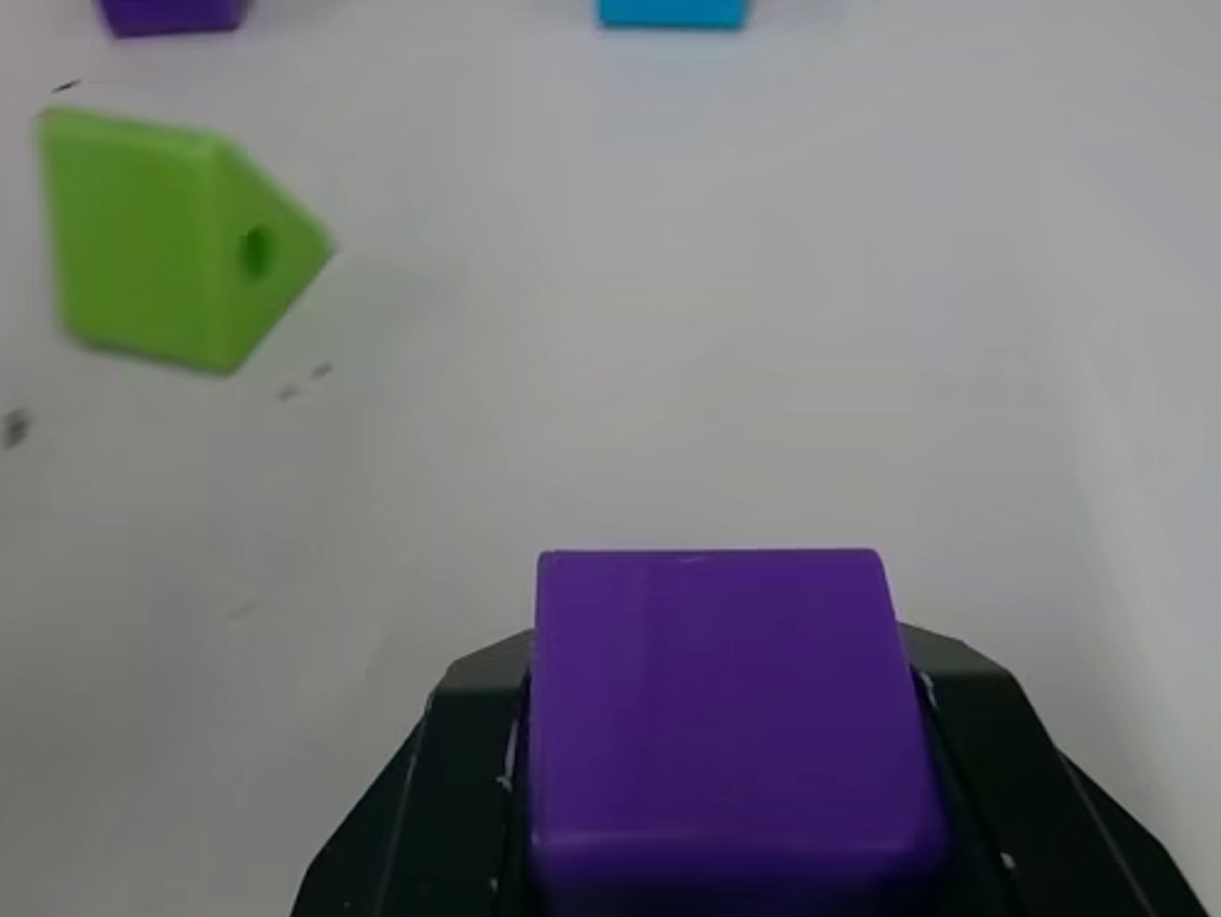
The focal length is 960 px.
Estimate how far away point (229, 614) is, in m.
0.112
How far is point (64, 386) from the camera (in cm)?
14.1
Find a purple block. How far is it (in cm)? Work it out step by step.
Location: (739, 832)
Endpoints: (530, 776), (932, 773)
Size in the image = sqrt((932 - 530)**2 + (776 - 773)**2) = 402 px
Actual size ~ 2.8 cm
Depth = focal length * actual size / size in the image = 960 * 2.8 / 402 = 6.7 cm
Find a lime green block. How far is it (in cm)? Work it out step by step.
Location: (185, 251)
Endpoints: (50, 218), (316, 272)
Size in the image = sqrt((316 - 50)**2 + (272 - 218)**2) = 271 px
Actual size ~ 3.8 cm
Depth = focal length * actual size / size in the image = 960 * 3.8 / 271 = 13.5 cm
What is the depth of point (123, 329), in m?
0.143
